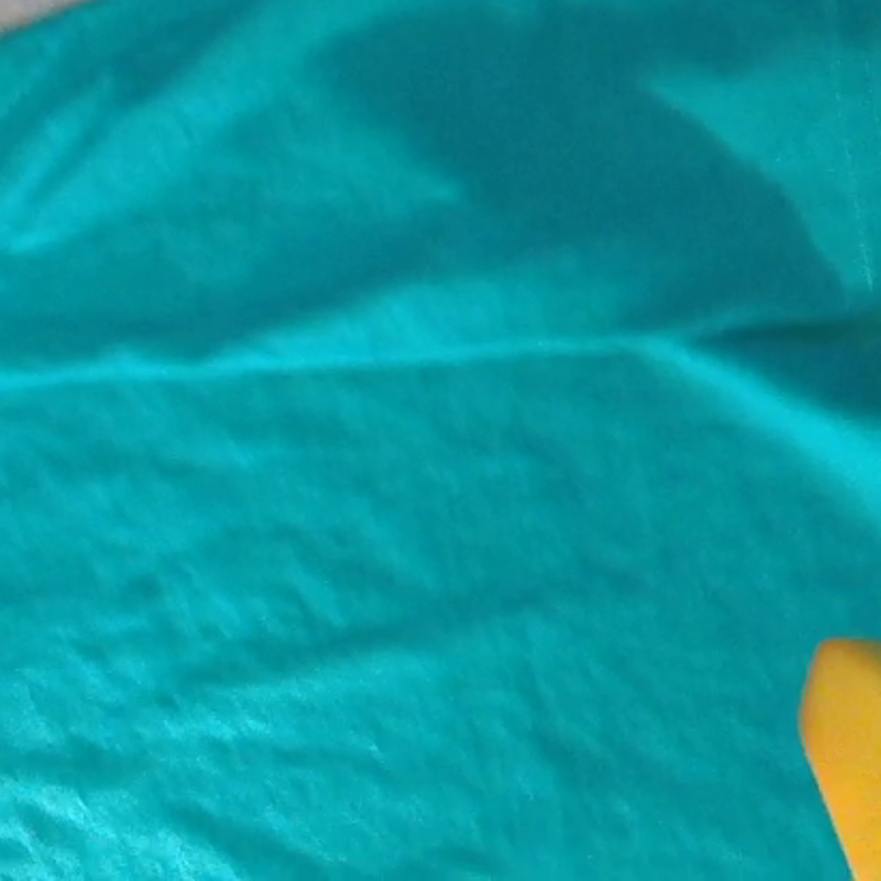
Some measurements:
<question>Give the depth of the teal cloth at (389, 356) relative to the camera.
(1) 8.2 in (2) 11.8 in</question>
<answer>(1) 8.2 in</answer>
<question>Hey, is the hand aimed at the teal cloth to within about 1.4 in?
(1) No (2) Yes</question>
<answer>(2) Yes</answer>
